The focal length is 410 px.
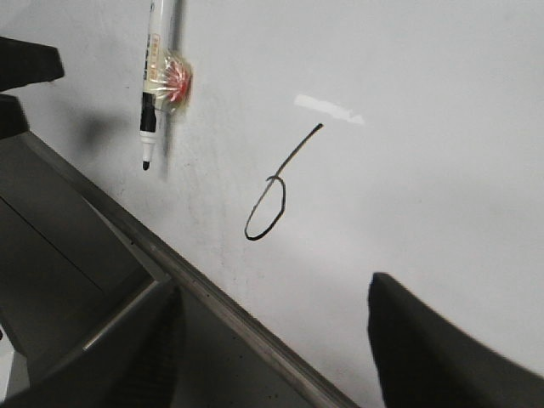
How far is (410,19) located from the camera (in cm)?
19.7

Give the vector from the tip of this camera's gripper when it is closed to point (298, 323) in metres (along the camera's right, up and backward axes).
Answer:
(0.014, -0.047, -0.141)

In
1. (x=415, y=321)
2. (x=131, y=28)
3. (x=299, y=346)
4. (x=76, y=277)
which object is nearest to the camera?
(x=415, y=321)

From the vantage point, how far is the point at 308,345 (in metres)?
0.25

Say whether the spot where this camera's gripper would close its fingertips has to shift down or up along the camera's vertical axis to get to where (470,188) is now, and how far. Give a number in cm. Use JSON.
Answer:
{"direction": "up", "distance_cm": 3.5}

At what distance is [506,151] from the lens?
0.567 feet

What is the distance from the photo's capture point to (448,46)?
0.609 ft

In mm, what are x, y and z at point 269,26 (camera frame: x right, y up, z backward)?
(-4, 104, -258)

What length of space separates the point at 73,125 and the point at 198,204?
0.23 metres

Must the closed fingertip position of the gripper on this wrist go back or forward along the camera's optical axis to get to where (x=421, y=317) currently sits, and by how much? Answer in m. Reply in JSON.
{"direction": "back", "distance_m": 0.028}

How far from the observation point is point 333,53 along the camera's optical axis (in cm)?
22.7

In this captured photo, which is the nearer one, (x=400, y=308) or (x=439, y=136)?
(x=400, y=308)

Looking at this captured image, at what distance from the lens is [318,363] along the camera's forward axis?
0.25m

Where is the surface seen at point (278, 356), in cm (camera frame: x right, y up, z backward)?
(0.2, -10.2, -26.4)

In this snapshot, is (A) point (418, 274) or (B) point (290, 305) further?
(B) point (290, 305)

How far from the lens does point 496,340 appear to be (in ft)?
0.59

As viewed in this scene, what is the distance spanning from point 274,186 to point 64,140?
332 millimetres

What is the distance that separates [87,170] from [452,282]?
0.39 m

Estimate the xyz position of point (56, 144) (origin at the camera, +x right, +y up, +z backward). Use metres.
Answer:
(-0.261, 0.060, -0.500)

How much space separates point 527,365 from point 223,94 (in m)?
0.23

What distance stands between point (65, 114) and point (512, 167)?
1.509 feet

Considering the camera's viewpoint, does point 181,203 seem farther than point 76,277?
No

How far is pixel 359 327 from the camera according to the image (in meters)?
0.23

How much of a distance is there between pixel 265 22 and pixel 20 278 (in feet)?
4.18

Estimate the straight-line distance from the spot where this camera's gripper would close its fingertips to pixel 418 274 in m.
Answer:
0.11

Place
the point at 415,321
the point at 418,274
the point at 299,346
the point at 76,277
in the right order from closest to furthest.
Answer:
the point at 415,321 < the point at 418,274 < the point at 299,346 < the point at 76,277

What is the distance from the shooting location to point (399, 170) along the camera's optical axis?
0.674 ft
